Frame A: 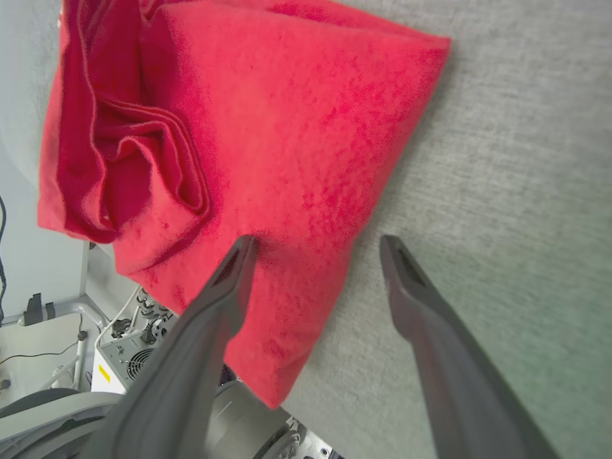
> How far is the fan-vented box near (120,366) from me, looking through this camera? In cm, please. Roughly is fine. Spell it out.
Seventy-eight centimetres.
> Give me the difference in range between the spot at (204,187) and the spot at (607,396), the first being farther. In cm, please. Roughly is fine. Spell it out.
Seven centimetres.
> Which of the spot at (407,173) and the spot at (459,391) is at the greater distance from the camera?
The spot at (407,173).
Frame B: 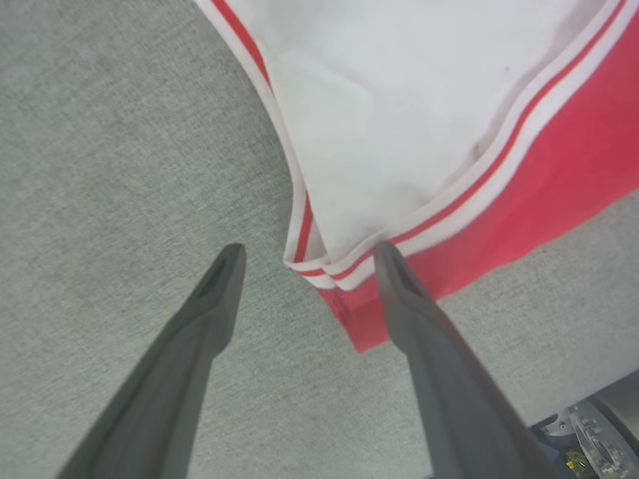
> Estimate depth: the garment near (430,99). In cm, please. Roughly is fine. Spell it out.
Eleven centimetres.
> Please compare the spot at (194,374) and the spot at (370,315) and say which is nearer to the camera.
The spot at (194,374).
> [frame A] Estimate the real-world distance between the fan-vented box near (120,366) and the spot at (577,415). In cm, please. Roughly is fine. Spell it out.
Ninety-two centimetres.
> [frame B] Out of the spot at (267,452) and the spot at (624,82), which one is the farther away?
The spot at (267,452).
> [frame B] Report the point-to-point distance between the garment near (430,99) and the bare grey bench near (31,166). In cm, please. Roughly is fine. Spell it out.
Fifteen centimetres.
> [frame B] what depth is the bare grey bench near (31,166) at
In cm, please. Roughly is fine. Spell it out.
Twelve centimetres.
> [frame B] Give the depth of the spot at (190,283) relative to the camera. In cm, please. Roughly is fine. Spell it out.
Fourteen centimetres.
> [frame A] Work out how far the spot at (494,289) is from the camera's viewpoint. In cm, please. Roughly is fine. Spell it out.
Ten centimetres.
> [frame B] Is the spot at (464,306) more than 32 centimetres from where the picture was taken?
Nope.
